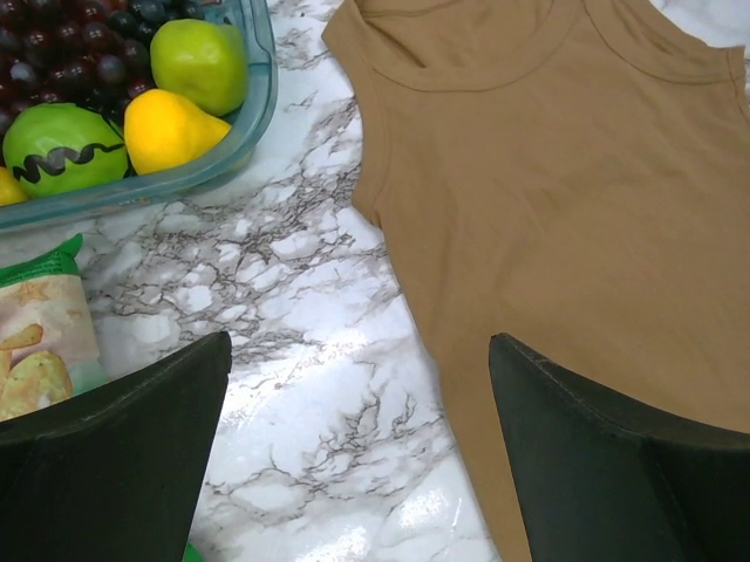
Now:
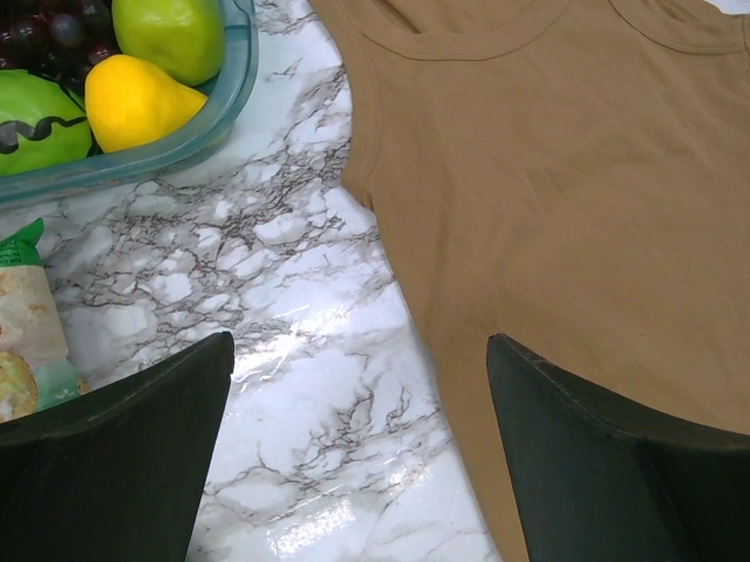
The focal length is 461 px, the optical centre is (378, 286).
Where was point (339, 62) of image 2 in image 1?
[351, 94]
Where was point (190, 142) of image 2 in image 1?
[215, 164]
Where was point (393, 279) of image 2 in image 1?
[399, 292]
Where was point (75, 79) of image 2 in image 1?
[115, 110]
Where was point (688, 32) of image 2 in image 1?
[676, 63]
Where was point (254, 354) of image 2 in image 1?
[269, 361]
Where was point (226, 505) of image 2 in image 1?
[239, 505]
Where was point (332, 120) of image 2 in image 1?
[344, 145]
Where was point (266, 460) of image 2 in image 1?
[277, 462]
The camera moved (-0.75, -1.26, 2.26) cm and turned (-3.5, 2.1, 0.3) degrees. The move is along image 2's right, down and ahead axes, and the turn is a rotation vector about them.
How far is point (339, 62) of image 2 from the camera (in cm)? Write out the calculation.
Same point in image 1: (351, 94)
Lens distortion: small
With the camera's turn undone = (351, 94) rotated by (3.5, -2.1, -0.3) degrees = (332, 60)
Shift in x = 332 - 339 = -7 px, too small to triangulate
Estimated depth ≈ 37.0 cm
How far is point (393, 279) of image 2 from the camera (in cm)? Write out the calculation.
Same point in image 1: (399, 292)
Lens distortion: small
With the camera's turn undone = (399, 292) rotated by (3.5, -2.1, -0.3) degrees = (382, 264)
Shift in y = 264 - 279 = -15 px
Pixels from centre = 264 - 286 = -22 px
Depth = (focal length × move down - pixels from centre × move ahead) / shift = (461 × (-1.26) - (-22) × 2.26) / (-15) = (-580.86 - (-49.72)) / (-15) = -531.14 / (-15) = 35.4 cm
